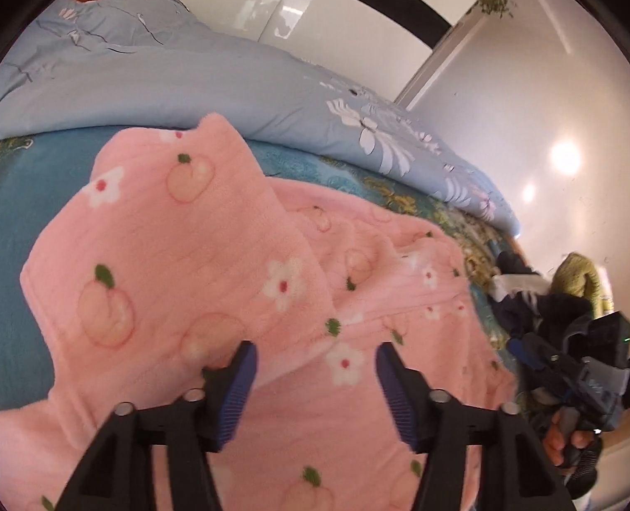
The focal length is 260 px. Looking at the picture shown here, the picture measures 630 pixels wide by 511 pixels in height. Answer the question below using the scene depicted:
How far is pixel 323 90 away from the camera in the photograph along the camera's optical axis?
491mm

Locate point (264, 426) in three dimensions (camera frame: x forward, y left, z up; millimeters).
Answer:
(122, 30, -99)

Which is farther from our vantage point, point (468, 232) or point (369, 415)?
point (468, 232)

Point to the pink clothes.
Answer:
(210, 252)

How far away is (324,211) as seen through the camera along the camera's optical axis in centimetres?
27.3

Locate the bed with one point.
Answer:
(7, 211)

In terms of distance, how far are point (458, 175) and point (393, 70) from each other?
1337 mm

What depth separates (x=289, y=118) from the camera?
0.34 meters

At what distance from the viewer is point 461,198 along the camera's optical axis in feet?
1.81

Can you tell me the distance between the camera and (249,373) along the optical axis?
0.10 metres

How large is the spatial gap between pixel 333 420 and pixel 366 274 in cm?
13.9

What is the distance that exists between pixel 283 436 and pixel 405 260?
8.05 inches

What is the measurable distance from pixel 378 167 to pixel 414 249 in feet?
0.75

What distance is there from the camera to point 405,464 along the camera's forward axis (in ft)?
0.45

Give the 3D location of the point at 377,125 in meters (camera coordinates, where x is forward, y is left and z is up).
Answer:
(0.468, -0.128, 0.271)

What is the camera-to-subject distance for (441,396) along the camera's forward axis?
68mm

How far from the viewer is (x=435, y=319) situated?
0.25 metres

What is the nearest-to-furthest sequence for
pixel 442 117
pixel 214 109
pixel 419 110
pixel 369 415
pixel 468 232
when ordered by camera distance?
1. pixel 369 415
2. pixel 214 109
3. pixel 468 232
4. pixel 442 117
5. pixel 419 110

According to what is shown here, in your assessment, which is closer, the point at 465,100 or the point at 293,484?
the point at 293,484
